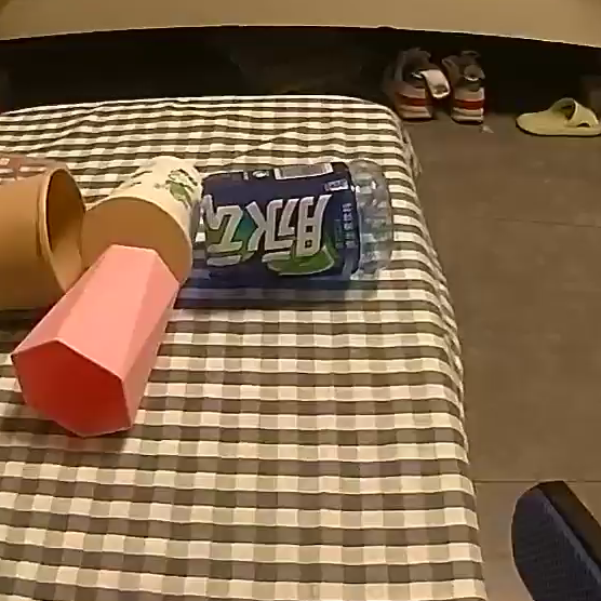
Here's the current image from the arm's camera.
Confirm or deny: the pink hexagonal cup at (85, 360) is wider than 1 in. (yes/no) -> Yes.
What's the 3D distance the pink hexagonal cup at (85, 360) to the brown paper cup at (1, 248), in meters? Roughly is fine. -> They're about 0.10 m apart.
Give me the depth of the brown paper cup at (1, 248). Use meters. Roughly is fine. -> The brown paper cup at (1, 248) sits about 0.36 m away.
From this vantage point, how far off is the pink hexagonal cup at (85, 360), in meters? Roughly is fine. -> That's 0.30 m.
